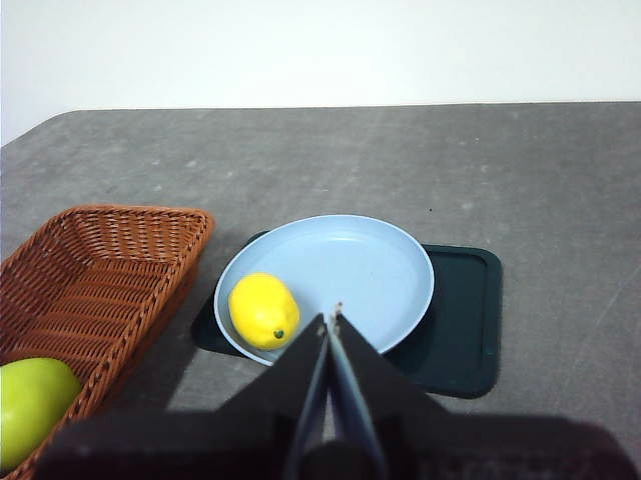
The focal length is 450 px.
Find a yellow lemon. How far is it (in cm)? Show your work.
Position in the image: (262, 309)
Edges: (239, 335), (287, 288)
Size in the image = √((287 − 239)² + (335 − 288)²) = 67 px
Physical size ≈ 5.3 cm
Depth = focal length × physical size / size in the image = 450 × 5.3 / 67 = 35.6 cm
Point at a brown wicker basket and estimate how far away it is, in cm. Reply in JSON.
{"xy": [91, 271], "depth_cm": 49.2}
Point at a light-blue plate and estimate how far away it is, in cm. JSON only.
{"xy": [371, 260], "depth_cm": 44.3}
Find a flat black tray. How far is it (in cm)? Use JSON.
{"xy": [461, 320], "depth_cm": 38.4}
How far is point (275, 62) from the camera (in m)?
0.756
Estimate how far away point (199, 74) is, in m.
0.807
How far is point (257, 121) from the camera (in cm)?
77.0
